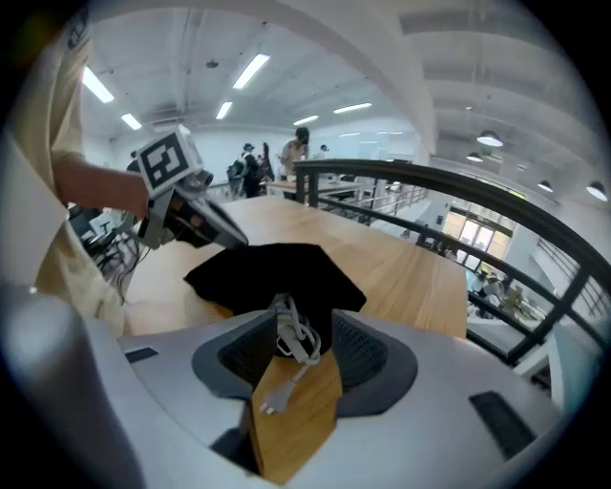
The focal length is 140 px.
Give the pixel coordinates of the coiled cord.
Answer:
[292, 337]

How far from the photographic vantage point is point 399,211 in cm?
305.5

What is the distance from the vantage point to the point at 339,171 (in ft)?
2.240

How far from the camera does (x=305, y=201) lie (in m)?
1.067

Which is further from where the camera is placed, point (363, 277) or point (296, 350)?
point (363, 277)

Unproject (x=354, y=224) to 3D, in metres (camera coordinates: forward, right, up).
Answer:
(0.565, 0.201, 0.064)

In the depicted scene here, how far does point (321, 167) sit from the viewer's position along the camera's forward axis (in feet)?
2.488

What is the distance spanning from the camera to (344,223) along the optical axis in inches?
22.89

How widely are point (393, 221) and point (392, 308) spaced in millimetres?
460

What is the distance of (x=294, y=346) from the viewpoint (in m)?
0.147

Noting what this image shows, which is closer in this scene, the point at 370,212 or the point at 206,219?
the point at 206,219

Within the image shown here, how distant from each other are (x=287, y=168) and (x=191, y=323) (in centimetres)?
224.3

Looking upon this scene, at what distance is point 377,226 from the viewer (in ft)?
7.093

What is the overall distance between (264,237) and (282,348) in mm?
358

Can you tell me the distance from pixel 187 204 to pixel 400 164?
651 mm

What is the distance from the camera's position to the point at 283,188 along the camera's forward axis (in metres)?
1.622

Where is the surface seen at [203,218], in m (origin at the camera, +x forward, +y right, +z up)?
(0.161, -0.129, 0.028)

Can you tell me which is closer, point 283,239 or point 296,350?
point 296,350
